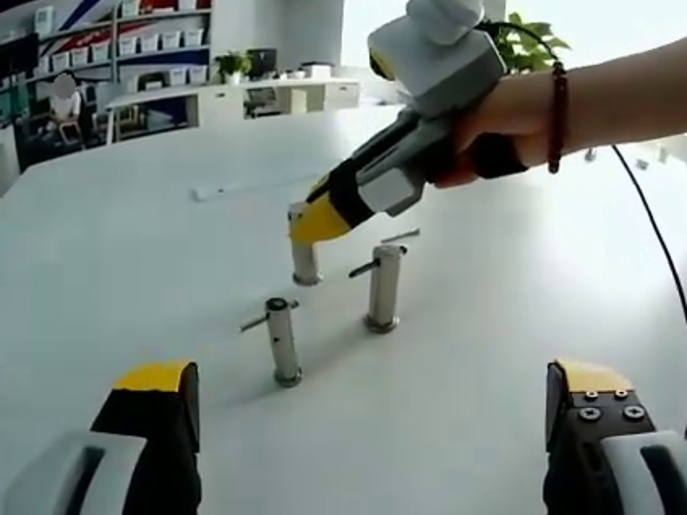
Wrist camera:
What's the depth to the spot at x=579, y=5 in centimetres?

146.2 centimeters

Does the spot at x=401, y=399 lie beyond 11 centimeters of the camera? (Y/N)

Y

Of the spot at x=321, y=306 and the spot at x=460, y=452, which lies nearer to the camera?

the spot at x=460, y=452

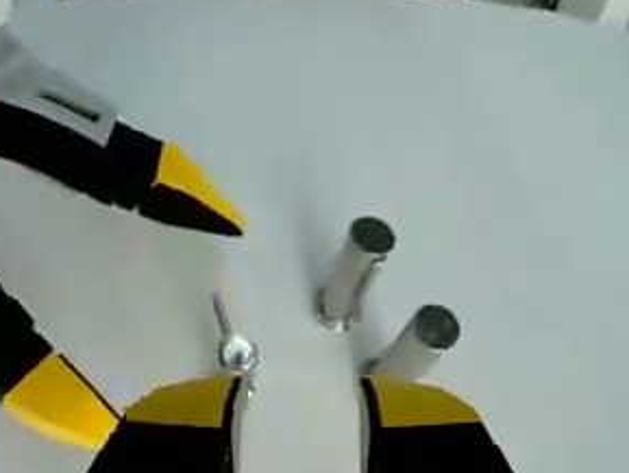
What's the depth to the spot at x=281, y=49 in centimetres?

37.8 centimeters

Does the spot at x=449, y=101 lie beyond 89 centimeters of the camera? (Y/N)

N

Of the spot at x=196, y=352 and the spot at x=440, y=79, which lies nearer to the camera?

the spot at x=196, y=352

